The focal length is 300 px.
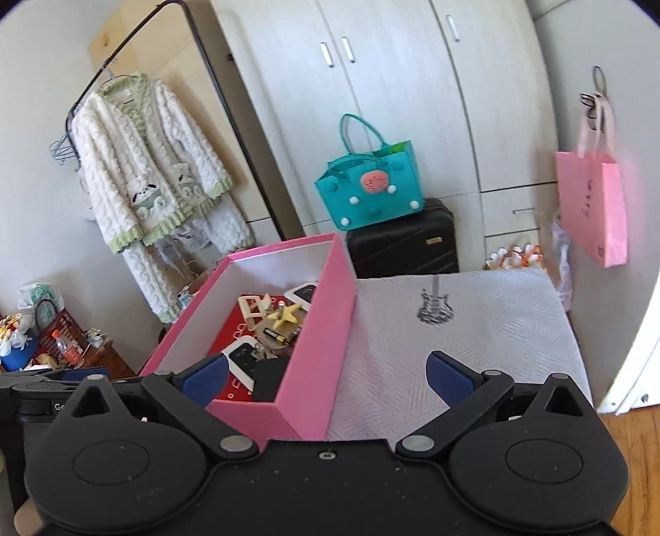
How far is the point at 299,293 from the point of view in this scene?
18.60 inches

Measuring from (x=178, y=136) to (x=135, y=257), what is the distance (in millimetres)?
499

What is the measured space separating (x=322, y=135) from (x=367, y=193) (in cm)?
29.8

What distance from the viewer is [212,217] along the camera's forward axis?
1.297m

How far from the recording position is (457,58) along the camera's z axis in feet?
2.372

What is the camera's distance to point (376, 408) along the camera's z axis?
317 millimetres

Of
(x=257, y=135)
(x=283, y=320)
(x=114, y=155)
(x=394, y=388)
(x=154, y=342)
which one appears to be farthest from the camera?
(x=154, y=342)

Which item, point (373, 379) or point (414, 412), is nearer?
point (414, 412)

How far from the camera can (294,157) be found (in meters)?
1.065

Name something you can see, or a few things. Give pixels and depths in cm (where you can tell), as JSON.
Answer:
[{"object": "black suitcase", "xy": [404, 248], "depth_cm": 94.2}, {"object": "teal bag", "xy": [371, 190], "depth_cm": 87.8}, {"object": "white cardigan", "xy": [153, 190], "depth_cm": 93.1}, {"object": "pink bag", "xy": [594, 206]}]

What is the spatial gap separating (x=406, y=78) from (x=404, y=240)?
54.9 cm

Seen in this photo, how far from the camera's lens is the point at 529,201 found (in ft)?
3.134

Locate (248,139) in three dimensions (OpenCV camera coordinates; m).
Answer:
(-0.332, -0.630, 1.191)

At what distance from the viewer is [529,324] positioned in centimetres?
32.9

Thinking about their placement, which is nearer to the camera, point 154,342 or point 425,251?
point 425,251

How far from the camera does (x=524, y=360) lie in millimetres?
293

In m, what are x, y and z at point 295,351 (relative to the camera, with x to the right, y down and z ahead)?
(-0.027, 0.058, 0.268)

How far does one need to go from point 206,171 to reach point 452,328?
1.097 metres
